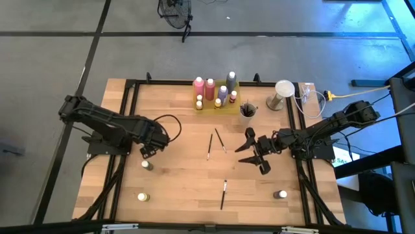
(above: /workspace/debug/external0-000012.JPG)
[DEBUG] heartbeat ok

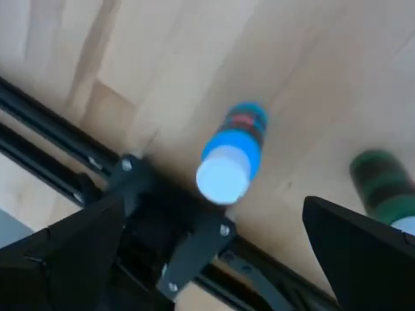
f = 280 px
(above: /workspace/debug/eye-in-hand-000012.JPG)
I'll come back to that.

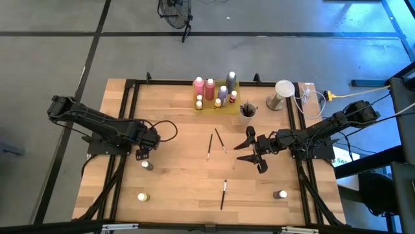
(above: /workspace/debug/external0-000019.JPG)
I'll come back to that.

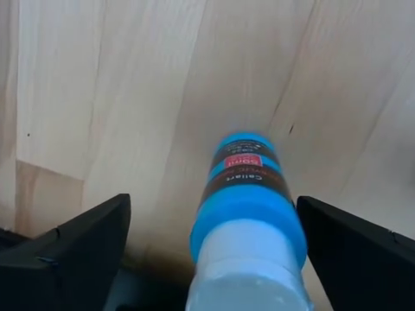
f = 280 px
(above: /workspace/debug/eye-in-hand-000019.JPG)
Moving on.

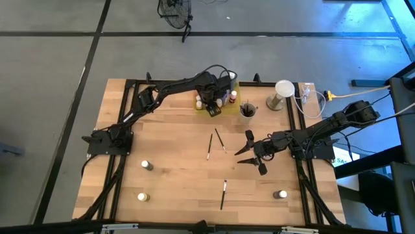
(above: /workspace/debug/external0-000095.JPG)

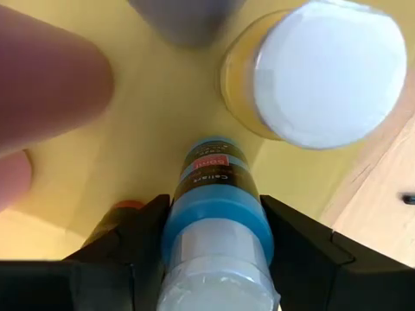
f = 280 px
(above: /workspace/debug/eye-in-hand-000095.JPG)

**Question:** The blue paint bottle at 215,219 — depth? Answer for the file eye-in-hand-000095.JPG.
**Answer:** That's 7.6 centimetres.

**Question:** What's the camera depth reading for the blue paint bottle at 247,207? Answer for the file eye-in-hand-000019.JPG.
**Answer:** I'd estimate 7.7 centimetres.

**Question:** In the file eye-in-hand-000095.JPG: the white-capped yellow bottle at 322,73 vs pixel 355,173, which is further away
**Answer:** That's pixel 355,173.

